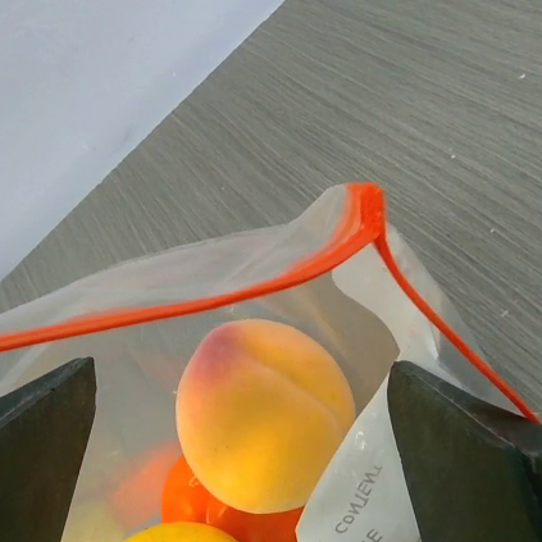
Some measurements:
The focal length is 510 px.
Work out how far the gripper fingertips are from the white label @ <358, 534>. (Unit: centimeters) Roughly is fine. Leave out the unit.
6

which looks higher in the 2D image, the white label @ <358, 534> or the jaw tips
the jaw tips

